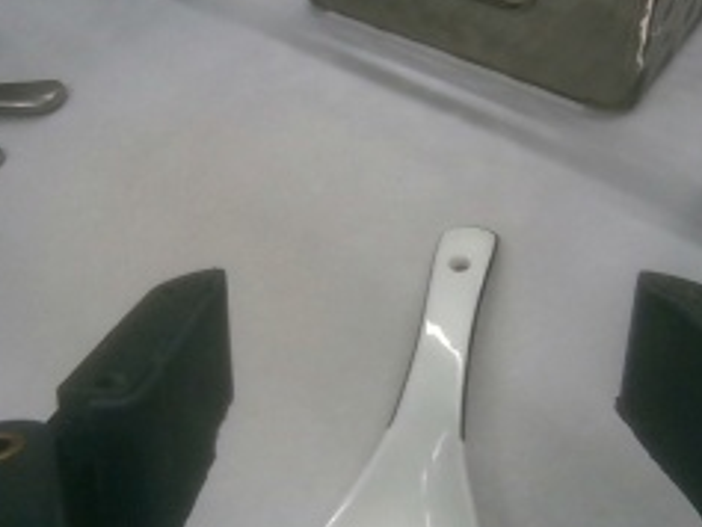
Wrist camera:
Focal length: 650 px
**What depth does the camera see the point at (66,466) at in mm? Leave out the unit.**
66

**What depth does the camera see the white ceramic spoon located at (410,504) at in mm? Leave out the unit.**
156

**What depth does the camera see the point at (42,330) at in mm? Leave out the unit.**
214

**What depth does the camera see the point at (259,208) at in mm? Leave out the unit.**
224

